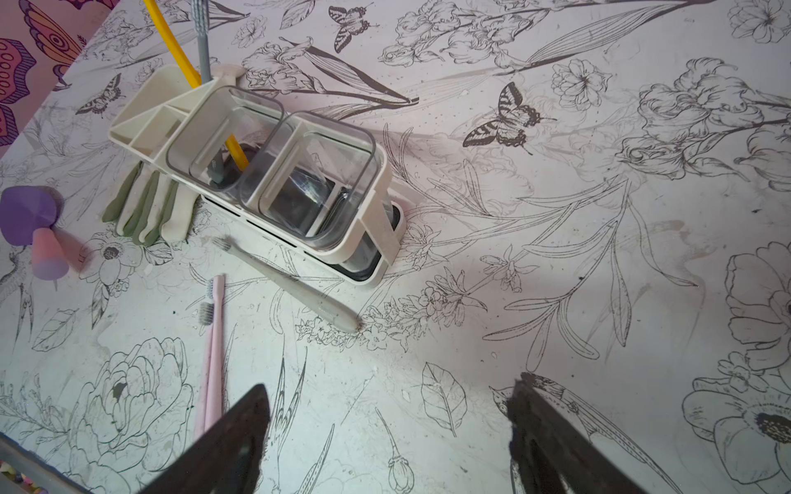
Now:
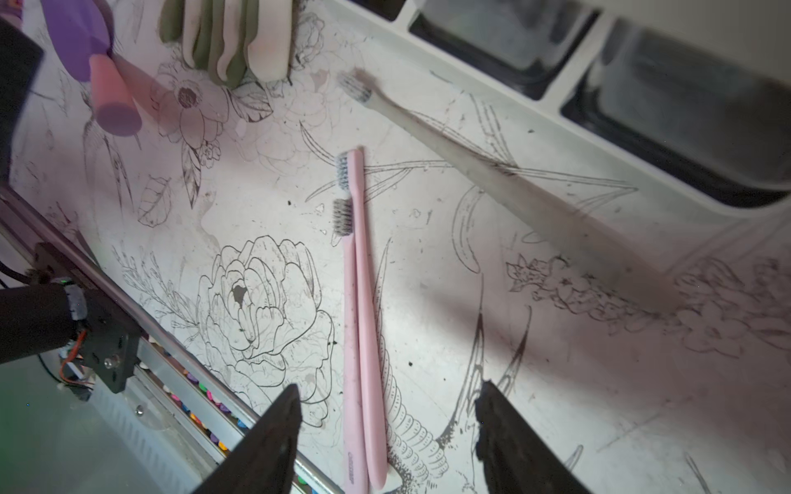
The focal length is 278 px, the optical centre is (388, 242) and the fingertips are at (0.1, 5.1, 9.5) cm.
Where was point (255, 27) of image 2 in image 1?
[169, 215]
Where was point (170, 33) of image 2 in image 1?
[110, 217]
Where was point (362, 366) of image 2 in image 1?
[207, 412]
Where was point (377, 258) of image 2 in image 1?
[227, 337]
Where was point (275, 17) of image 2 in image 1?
[182, 210]
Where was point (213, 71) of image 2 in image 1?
[135, 237]
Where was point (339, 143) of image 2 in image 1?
[212, 273]
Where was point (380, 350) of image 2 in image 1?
[224, 401]
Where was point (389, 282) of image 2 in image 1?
[234, 351]
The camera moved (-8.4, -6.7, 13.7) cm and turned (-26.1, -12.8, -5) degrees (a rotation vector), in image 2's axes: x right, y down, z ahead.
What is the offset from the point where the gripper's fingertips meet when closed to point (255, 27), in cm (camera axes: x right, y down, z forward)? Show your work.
Same point in image 1: (169, 215)
Lens distortion: small, but non-square pixels can throw off triangulation
Estimated depth: about 17.8 cm
Right of the camera: about -8.5 cm
Down from the camera: about -12.9 cm
From the fingertips = (right, down, depth) - fingertips = (-8.5, -12.9, 17.8) - (0.1, 5.1, 9.5) = (-8.6, -18.0, 8.3) cm
Between the fingers? no
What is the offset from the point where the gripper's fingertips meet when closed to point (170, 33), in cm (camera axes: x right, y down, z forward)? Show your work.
Same point in image 1: (110, 217)
Lens distortion: small, but non-square pixels can throw off triangulation
Estimated depth: about 20.0 cm
Right of the camera: about -15.7 cm
Down from the camera: about -14.0 cm
From the fingertips = (right, down, depth) - fingertips = (-15.7, -14.0, 20.0) - (0.1, 5.1, 9.5) = (-15.8, -19.1, 10.5) cm
Between the fingers? no
